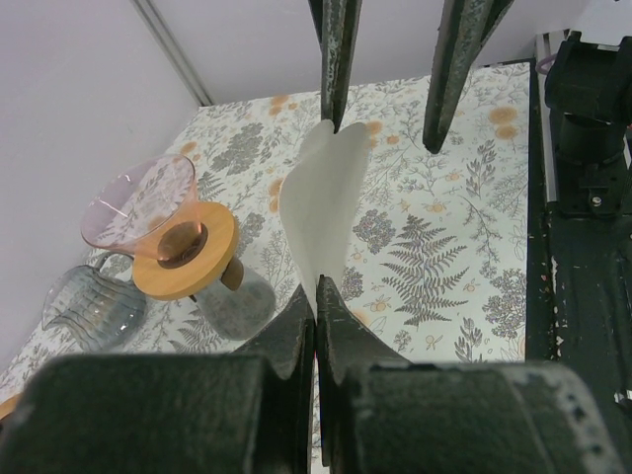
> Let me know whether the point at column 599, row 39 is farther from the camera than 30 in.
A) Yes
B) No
B)
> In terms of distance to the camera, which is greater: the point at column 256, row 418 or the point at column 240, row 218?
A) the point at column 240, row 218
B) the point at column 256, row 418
A)
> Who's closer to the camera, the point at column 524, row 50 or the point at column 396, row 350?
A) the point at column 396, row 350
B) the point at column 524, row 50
A)
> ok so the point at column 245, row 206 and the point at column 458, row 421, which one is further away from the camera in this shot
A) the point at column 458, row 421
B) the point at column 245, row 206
B)
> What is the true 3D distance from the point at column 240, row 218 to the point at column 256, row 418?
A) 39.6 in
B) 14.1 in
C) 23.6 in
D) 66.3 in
C)
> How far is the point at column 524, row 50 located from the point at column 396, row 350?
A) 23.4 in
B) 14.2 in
A)
